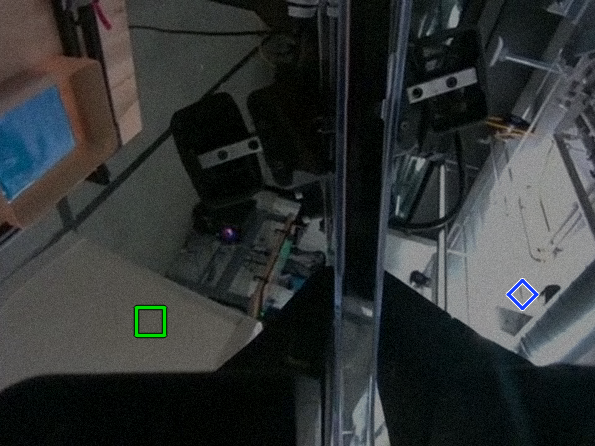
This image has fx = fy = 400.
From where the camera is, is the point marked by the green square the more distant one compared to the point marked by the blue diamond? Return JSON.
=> {"result": false}
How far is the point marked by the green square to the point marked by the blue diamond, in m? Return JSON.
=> {"result_m": 3.83}
